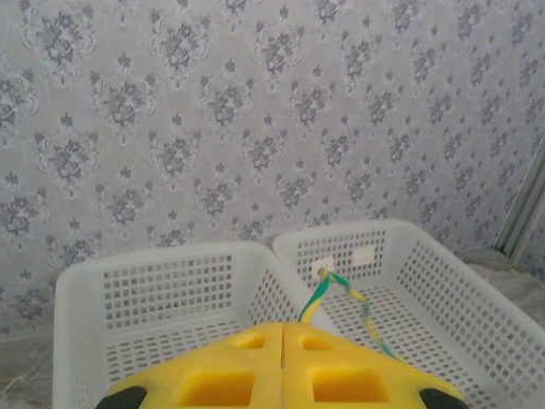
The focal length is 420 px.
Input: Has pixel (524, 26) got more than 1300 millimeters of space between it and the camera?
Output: no
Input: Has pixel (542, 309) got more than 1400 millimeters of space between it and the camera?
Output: no
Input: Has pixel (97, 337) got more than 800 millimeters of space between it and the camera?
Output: no
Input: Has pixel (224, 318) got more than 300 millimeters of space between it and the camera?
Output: yes
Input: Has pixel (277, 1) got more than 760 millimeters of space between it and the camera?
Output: no
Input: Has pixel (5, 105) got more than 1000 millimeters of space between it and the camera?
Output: no
